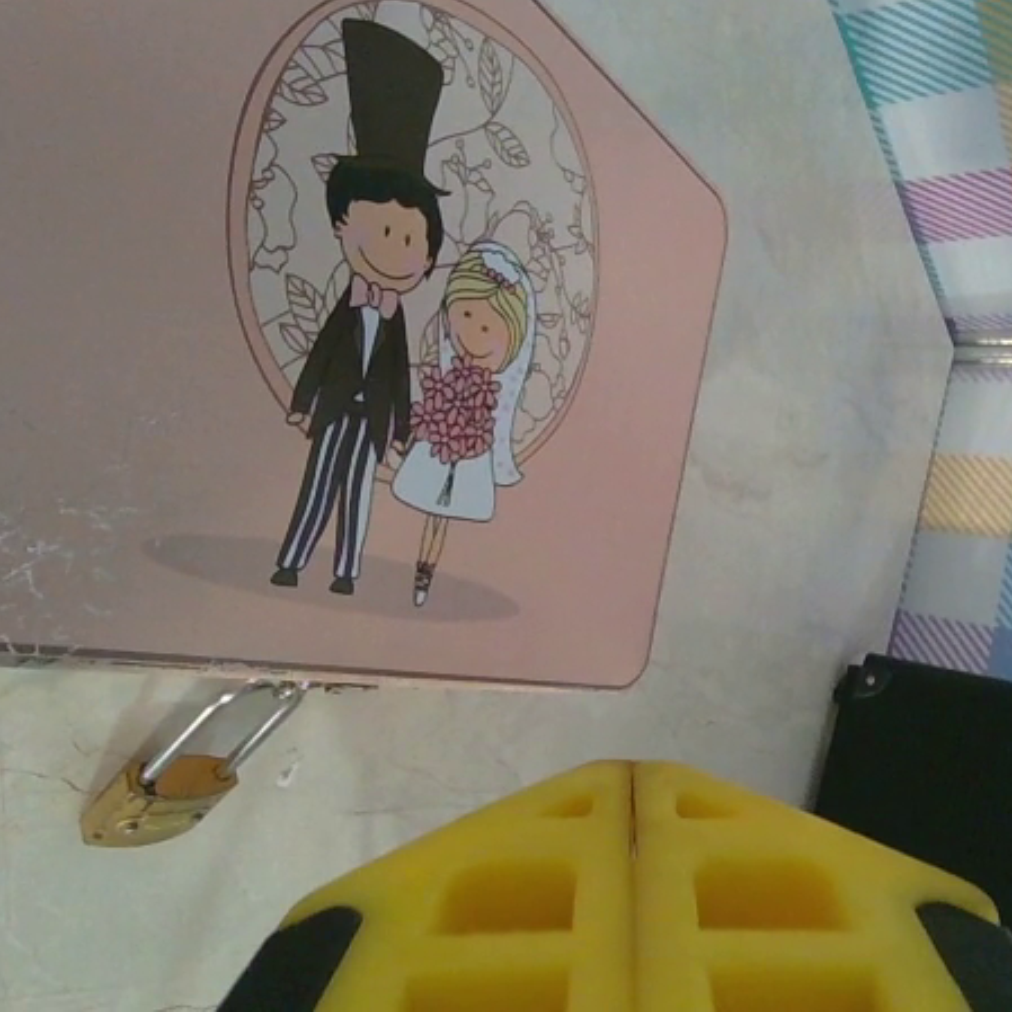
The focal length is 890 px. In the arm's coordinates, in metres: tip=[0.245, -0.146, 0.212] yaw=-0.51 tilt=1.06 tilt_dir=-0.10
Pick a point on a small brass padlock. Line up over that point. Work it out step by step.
Small brass padlock: pixel (161, 796)
Spot straight below the gripper: (89, 649)
Offset right in the picture ≈ 0.045 m
Offset up in the picture ≈ -0.061 m
Picture right, in the arm's axes = (cos(yaw), sin(yaw)) = (cos(-0.51), sin(-0.51)) = (0.873, -0.488)
Picture up, in the arm's axes = (-sin(yaw), cos(yaw)) = (0.488, 0.873)
Move = offset right · picture right + offset up · picture up = 0.045 · (0.873, -0.488) + (-0.061) · (0.488, 0.873) = (0.010, -0.075) m
Goal = tip + move = (0.245, -0.146) + (0.010, -0.075) = (0.255, -0.221) m
Distance to move = √(0.010² + (-0.075)²) = 0.076 m
Lined up before the move (within 0.02 m)? 0.076 ≥ 0.02, so no
